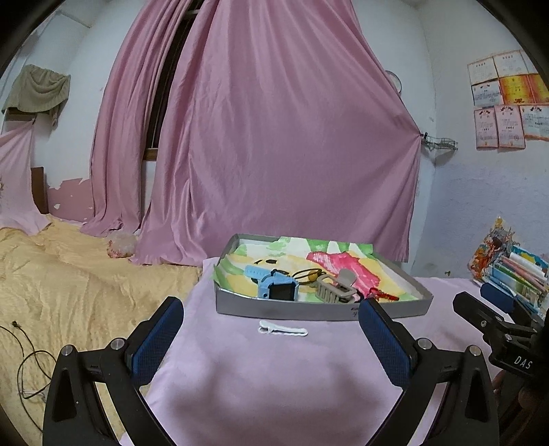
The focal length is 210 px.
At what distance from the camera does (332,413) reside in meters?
0.125

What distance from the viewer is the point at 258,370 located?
0.168 m

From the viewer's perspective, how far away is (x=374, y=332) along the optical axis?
0.086 m

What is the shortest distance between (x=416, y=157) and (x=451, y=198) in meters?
0.375

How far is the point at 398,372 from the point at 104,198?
1759 millimetres

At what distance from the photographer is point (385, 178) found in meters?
1.081

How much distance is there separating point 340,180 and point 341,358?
103.9 centimetres

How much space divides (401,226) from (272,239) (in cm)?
107.7

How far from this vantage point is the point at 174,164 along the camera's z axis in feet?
3.113

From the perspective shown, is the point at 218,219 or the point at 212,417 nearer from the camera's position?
the point at 212,417

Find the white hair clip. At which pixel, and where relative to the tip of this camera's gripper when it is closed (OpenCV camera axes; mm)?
(282,330), offset (13, 69, 93)

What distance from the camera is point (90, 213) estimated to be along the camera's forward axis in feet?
4.029

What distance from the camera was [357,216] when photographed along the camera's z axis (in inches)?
44.28

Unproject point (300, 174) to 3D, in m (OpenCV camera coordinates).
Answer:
(0.152, -0.335, 1.058)

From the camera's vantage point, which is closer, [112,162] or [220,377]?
[220,377]

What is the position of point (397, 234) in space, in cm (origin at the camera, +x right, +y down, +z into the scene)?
(79.4, -3.0, 117.0)

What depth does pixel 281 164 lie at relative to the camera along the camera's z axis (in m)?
1.037

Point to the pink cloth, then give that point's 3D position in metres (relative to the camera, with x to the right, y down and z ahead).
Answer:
[240,377], at (-0.027, 0.122, 0.156)

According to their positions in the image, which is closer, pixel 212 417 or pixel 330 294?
pixel 212 417
